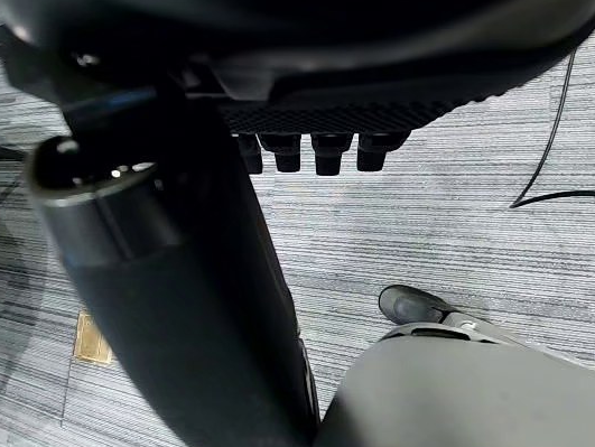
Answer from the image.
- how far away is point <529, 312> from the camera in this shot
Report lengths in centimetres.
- Approx. 53.3 centimetres.
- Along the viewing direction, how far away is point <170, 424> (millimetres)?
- Approx. 70 millimetres.
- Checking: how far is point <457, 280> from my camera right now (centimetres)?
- Approx. 57.0 centimetres.
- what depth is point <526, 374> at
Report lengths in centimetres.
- Approx. 10.3 centimetres.
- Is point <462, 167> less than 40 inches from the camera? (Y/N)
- Y.
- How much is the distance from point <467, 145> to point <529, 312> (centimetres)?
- Approx. 30.2 centimetres.
